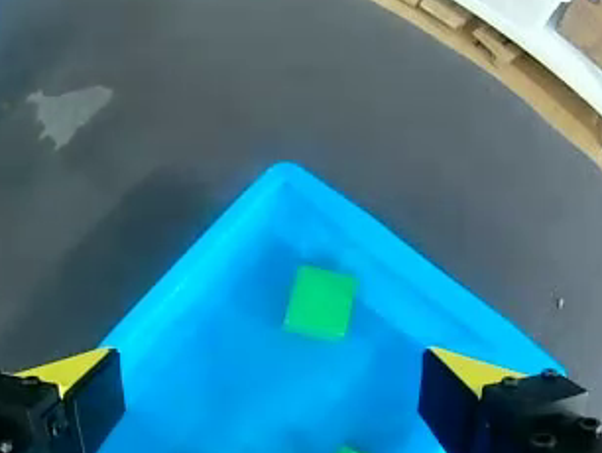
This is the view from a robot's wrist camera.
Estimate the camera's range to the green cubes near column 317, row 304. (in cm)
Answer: It's roughly 19.6 cm from the lens.
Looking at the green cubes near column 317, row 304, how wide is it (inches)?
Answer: Roughly 1.2 in.
